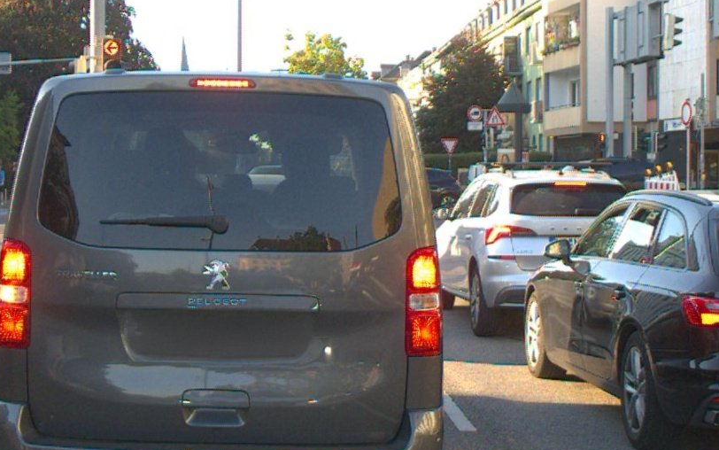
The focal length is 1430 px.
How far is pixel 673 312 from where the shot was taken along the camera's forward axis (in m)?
7.72

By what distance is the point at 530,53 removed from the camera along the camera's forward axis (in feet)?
253

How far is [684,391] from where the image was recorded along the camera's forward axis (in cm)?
761

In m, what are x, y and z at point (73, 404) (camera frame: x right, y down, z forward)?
(-1.09, 0.65, 5.45)

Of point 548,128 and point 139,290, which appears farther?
point 548,128

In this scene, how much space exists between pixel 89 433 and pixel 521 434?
12.5 ft

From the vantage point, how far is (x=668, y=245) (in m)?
8.45

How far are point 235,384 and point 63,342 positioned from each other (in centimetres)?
69

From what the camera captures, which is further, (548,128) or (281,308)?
(548,128)

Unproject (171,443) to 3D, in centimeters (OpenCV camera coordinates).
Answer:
(-71, 79, 543)

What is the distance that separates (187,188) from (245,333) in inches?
23.6

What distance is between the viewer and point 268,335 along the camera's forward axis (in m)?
5.54

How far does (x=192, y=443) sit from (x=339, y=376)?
0.61 meters

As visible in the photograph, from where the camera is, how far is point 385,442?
18.2 ft

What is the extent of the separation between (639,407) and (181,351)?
12.4 ft

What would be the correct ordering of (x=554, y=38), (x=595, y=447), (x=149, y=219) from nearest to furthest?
(x=149, y=219), (x=595, y=447), (x=554, y=38)

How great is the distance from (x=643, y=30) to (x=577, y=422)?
42572mm

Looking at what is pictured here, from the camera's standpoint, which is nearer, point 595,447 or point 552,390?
point 595,447

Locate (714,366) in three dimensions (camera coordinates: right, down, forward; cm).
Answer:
(184, 70, 760)

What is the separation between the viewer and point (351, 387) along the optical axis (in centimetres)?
555

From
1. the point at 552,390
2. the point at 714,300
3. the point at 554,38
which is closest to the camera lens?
the point at 714,300

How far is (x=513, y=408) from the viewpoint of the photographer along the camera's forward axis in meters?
9.45

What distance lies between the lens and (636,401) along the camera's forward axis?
27.7ft
